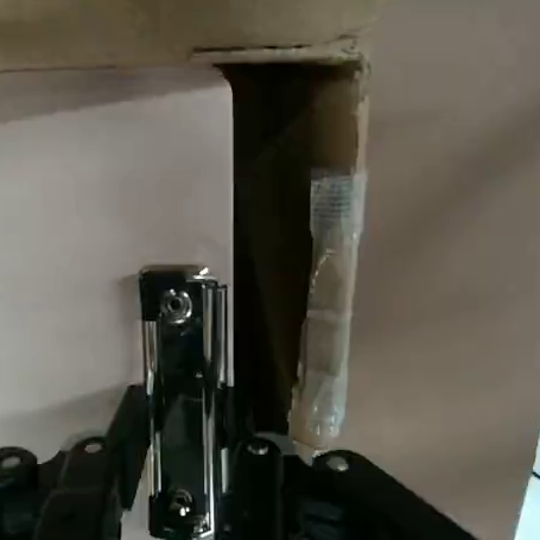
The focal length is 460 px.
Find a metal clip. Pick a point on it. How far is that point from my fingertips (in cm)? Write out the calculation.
Where the fingertips would meet: at (190, 411), depth ≈ 15.6 cm
Metal clip: at (184, 302), depth ≈ 14.1 cm
Forward = object depth - fingertip depth = 14.1 - 15.6 = -1.5 cm
Right of the fingertips ≈ -0.1 cm
Down from the fingertips ≈ -3.8 cm
Total distance = √(forward² + right² + down²) = √((-1.5)² + (-0.1)² + (-3.8)²) = 4.1 cm
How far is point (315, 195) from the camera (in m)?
0.150
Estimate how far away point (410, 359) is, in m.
0.450
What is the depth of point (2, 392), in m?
0.166
